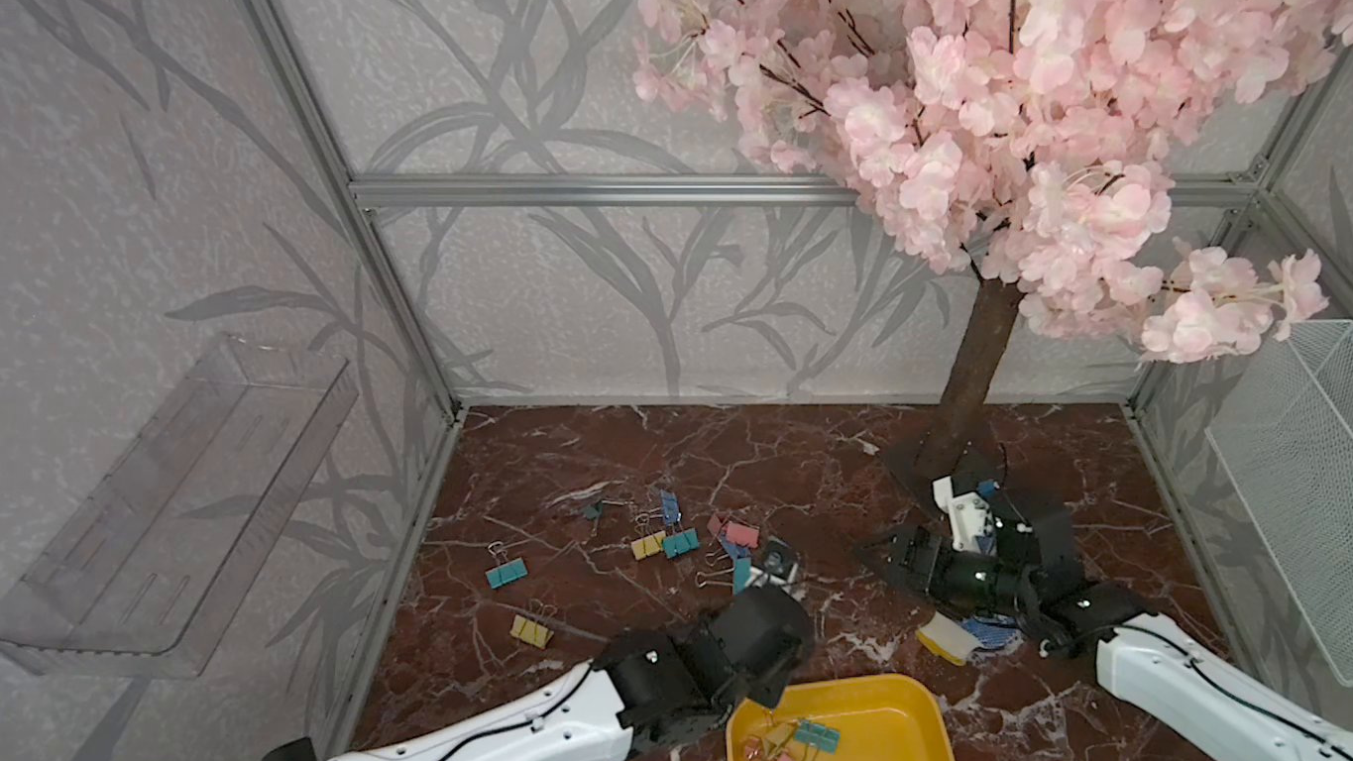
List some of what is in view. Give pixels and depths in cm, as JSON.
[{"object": "artificial pink cherry blossom tree", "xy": [986, 74], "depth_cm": 48.1}]
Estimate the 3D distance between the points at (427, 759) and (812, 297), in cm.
85.2
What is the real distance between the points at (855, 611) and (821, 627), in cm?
5.4
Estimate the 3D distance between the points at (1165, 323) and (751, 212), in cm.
65.3
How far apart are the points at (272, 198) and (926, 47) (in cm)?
77.4
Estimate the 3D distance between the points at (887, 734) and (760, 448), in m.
0.48
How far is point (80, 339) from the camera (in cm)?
61.3
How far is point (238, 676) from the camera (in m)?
0.79
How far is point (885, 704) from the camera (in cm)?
89.0
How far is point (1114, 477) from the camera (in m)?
1.14
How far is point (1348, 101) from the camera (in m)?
0.84
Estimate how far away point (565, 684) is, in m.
0.51
